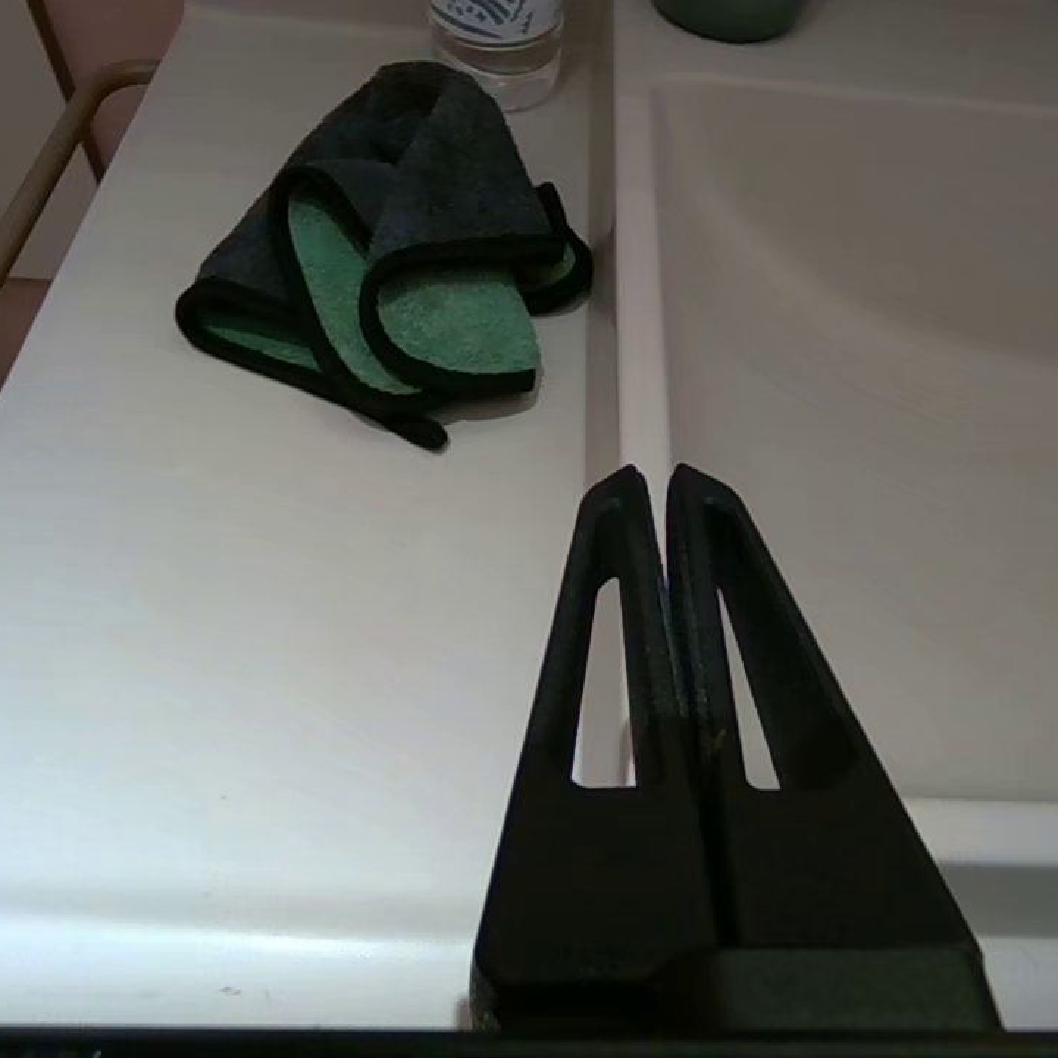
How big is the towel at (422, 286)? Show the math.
Actual size ≈ 12.8 cm
Edges: (282, 170), (535, 380)
Apparent size = √((535 - 282)² + (380 - 170)²) = 329 px
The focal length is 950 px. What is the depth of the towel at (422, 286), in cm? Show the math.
Distance = focal length · actual size / apparent size = 950 · 12.8 / 329 = 37.0 cm
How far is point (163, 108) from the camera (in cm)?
44.7
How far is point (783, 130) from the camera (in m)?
0.433
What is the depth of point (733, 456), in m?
0.397
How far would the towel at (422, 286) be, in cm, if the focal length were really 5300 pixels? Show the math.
Distance = focal length · actual size / apparent size = 5300 · 12.8 / 329 = 206.2 cm
